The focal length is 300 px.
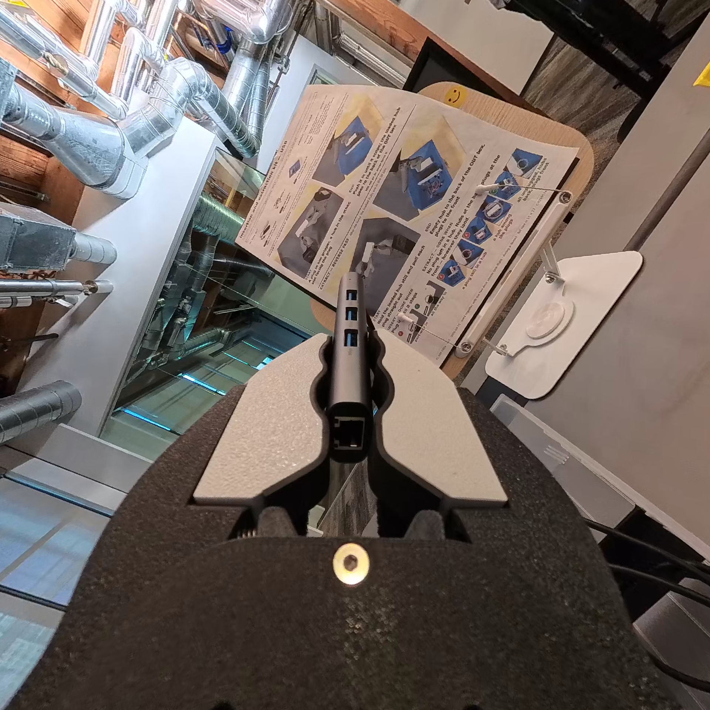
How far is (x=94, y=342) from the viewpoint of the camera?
264.1 centimetres

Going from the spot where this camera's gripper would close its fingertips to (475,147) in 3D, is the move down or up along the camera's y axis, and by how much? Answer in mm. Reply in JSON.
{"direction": "up", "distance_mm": 241}

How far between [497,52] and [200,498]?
5.870m

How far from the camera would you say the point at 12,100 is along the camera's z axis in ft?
4.800

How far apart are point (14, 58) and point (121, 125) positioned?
0.623 m

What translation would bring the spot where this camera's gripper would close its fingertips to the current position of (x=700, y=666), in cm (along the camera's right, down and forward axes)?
(21.8, 20.4, 4.2)

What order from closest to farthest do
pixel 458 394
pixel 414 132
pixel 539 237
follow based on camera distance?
pixel 458 394 < pixel 539 237 < pixel 414 132

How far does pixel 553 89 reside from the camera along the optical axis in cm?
313.3

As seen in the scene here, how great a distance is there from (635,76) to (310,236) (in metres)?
1.991

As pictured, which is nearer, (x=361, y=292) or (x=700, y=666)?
(x=361, y=292)

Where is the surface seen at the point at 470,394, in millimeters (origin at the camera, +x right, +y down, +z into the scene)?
(36, 12, 92)

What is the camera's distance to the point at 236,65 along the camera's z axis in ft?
8.922

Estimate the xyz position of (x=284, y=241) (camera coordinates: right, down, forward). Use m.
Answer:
(-0.108, -0.175, 0.460)

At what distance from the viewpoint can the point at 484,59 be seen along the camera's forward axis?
3.931 m

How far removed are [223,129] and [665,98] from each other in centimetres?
316.6

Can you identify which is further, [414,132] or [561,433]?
[414,132]

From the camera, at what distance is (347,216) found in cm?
40.9

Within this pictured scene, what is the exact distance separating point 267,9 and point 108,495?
4320 mm

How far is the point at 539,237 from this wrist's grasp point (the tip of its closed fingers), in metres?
0.301

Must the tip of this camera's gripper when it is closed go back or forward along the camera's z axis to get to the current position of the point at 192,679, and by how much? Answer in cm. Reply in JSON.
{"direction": "back", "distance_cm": 10.6}

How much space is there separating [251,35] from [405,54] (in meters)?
1.259

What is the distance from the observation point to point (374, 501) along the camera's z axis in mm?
2361

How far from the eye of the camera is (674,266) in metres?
0.324

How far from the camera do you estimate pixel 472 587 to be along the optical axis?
47 mm

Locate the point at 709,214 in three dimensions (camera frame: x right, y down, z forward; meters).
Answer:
(0.378, -0.150, 0.318)

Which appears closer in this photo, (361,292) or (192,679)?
(192,679)

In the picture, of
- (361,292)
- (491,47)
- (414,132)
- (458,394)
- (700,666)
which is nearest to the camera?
(458,394)
